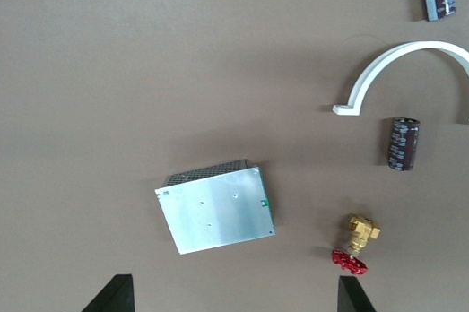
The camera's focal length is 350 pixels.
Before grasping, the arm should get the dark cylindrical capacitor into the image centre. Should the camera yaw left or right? right
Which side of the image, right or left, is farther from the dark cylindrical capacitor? left
